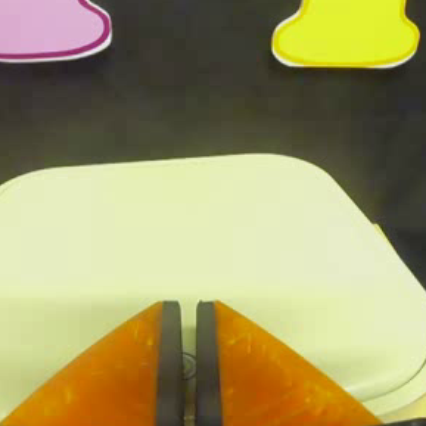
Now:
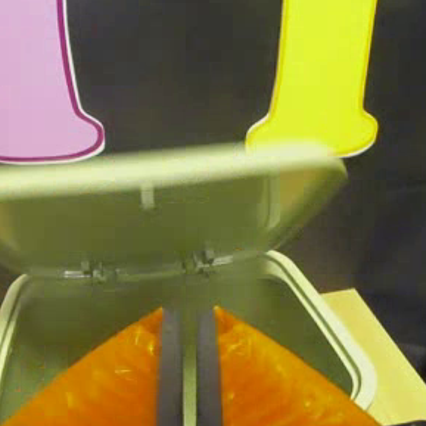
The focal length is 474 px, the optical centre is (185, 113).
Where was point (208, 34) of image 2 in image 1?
out of view
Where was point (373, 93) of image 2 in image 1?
out of view
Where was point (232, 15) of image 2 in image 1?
out of view
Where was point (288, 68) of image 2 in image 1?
out of view
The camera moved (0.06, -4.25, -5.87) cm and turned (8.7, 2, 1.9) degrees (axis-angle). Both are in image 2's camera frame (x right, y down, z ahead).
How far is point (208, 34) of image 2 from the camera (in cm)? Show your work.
Match in image 1: out of view, so can't triangulate
Depth: about 46.7 cm
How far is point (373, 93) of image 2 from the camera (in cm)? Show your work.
Match in image 1: out of view, so can't triangulate
Depth: about 50.4 cm
